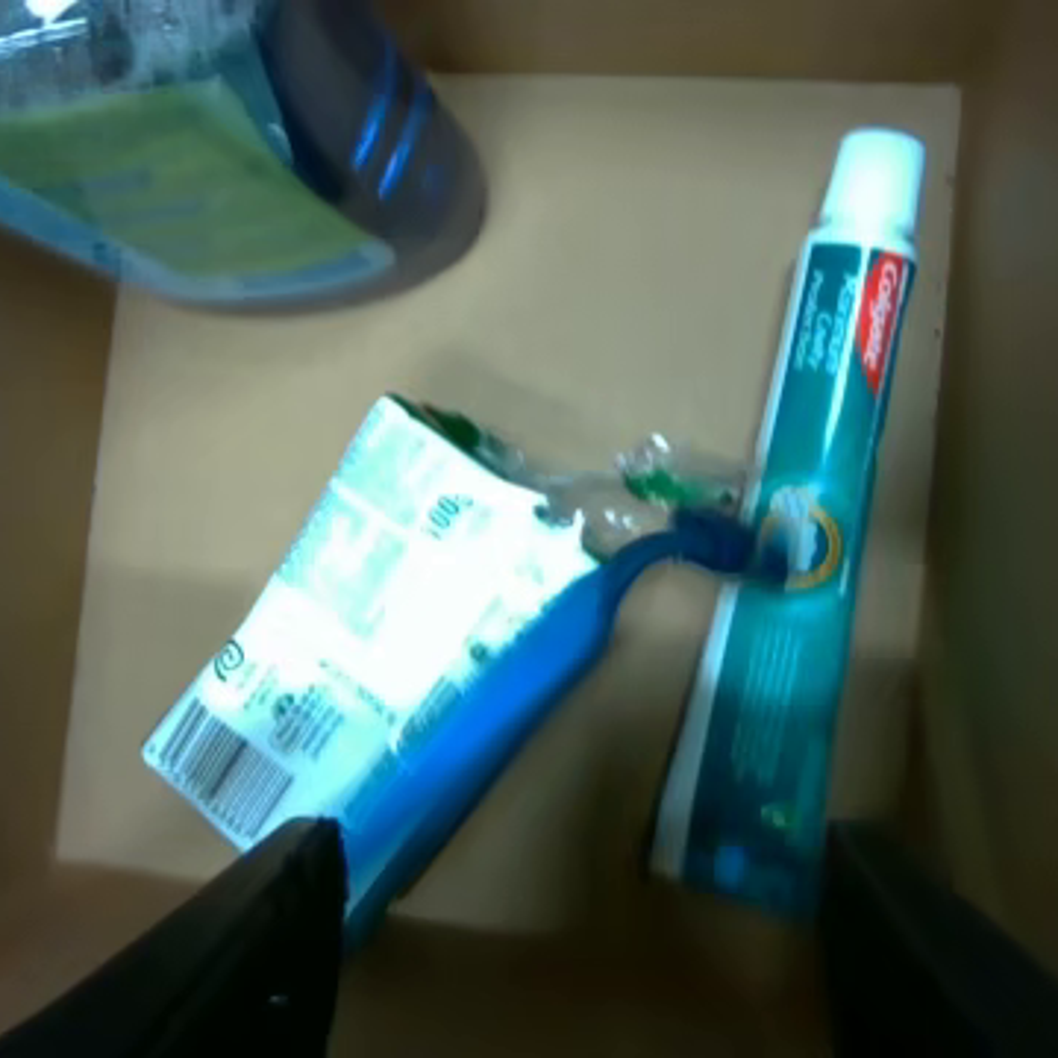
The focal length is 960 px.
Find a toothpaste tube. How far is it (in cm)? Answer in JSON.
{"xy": [745, 780], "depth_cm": 17.1}
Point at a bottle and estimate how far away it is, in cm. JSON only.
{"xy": [210, 142], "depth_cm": 13.2}
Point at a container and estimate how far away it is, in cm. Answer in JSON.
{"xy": [1, 454], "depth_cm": 18.6}
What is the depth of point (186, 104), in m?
0.12
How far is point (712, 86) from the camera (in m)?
0.20
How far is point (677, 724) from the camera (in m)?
0.19
